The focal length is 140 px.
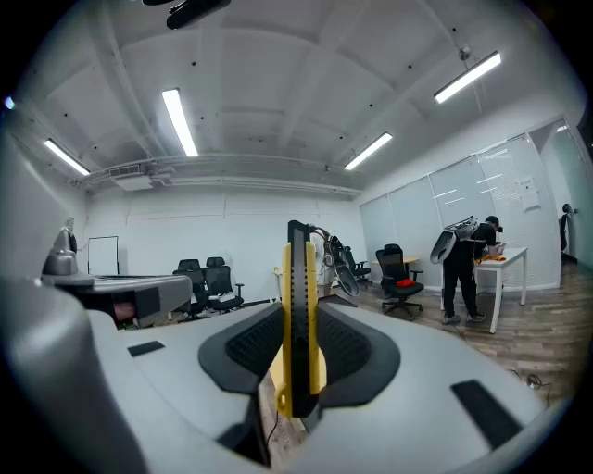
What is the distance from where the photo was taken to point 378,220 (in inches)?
140.77

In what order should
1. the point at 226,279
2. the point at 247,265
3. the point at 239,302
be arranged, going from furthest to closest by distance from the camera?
the point at 247,265, the point at 226,279, the point at 239,302

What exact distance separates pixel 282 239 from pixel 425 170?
3623 millimetres

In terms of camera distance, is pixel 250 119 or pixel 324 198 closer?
pixel 250 119

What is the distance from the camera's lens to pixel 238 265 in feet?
9.592

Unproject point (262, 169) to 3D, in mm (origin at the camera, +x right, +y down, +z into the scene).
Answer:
(-946, -1640, 3251)

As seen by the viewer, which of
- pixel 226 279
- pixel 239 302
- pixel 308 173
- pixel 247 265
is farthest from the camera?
pixel 308 173

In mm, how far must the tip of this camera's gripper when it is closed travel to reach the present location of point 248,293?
3298

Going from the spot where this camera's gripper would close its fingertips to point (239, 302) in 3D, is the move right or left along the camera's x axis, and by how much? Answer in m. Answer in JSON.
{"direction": "left", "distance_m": 0.956}

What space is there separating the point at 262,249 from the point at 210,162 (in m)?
2.262

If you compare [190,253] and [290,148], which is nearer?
[190,253]

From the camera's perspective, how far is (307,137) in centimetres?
293.6

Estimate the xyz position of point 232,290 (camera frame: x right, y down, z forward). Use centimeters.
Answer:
(-125.5, 100.5, 232.6)

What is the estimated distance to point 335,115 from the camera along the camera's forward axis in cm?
232.8

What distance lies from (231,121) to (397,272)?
4154 millimetres

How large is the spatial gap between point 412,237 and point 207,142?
5.111 metres

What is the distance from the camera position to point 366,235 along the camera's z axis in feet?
13.268

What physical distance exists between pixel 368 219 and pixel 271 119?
3586mm

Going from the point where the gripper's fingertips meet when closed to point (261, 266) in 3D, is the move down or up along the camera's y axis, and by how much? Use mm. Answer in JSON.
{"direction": "down", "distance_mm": 653}

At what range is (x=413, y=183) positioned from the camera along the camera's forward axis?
2529 millimetres

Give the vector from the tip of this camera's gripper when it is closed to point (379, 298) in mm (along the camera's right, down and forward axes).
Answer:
(1636, 1255, 2435)

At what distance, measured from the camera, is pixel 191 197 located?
273.2cm

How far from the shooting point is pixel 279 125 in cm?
249.5

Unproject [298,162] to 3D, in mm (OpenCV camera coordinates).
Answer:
(-47, -1894, 3393)

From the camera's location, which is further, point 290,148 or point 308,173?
point 308,173

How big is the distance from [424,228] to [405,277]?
1.283 metres

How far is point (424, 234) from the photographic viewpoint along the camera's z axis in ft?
7.899
